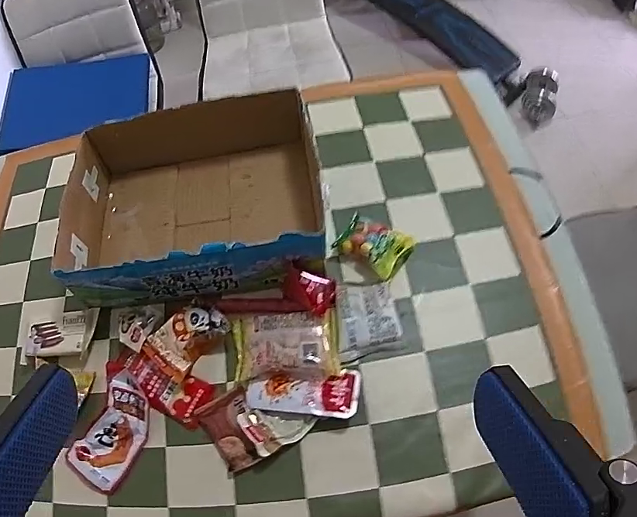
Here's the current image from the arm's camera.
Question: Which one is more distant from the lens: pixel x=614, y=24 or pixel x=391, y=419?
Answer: pixel x=614, y=24

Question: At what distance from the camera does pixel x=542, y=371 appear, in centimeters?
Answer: approx. 49.8 cm

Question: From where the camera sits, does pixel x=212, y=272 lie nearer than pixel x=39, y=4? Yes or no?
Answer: yes

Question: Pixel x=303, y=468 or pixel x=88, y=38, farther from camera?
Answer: pixel x=88, y=38

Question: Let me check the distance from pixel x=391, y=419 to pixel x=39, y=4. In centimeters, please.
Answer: approx. 125.2 cm

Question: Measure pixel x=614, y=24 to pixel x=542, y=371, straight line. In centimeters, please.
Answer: approx. 238.1 cm

